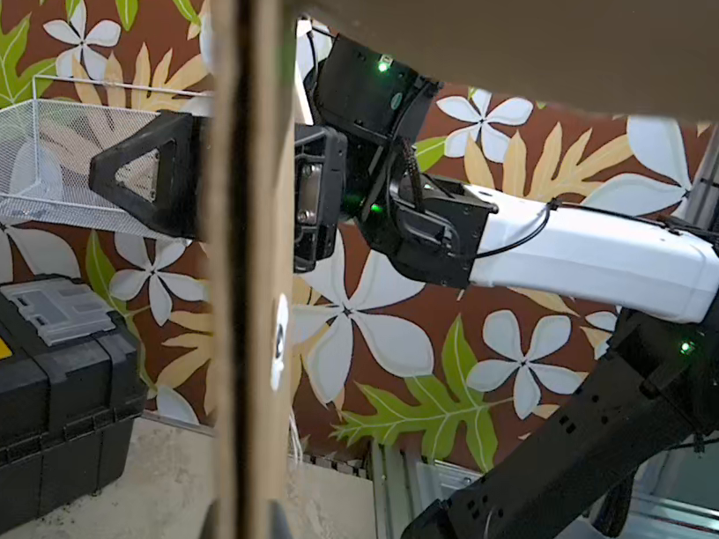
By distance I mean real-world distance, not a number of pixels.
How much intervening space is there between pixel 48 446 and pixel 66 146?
0.371 metres

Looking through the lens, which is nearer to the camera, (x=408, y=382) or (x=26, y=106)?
(x=26, y=106)

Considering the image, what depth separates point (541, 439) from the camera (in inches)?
21.65

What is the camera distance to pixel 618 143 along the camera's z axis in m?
0.740

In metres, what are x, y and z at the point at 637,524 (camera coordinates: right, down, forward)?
(0.354, 0.309, 0.909)

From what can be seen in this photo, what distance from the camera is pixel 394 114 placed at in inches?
14.80

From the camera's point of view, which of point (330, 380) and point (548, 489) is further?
point (330, 380)

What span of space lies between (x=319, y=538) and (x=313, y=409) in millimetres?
188

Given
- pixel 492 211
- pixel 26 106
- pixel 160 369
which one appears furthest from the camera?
pixel 160 369

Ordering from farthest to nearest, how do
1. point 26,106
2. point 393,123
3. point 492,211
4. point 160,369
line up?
point 160,369 > point 26,106 > point 492,211 > point 393,123

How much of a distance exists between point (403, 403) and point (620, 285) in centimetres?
46.1

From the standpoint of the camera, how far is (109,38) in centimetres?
68.5

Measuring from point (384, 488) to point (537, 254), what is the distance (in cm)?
48.3

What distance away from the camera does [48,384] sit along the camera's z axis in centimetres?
54.9

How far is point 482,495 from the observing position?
0.558 m

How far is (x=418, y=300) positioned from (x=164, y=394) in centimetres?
39.4

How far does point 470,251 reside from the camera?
16.31 inches

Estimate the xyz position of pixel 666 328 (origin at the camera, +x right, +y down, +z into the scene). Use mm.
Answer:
(223, 38, 504)

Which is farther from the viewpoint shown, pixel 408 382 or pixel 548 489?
pixel 408 382

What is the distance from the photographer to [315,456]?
2.825 ft

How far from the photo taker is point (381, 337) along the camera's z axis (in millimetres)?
831

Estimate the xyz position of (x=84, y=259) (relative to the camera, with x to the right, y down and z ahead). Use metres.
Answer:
(-0.395, -0.012, 0.793)

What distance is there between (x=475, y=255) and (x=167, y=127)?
221 millimetres
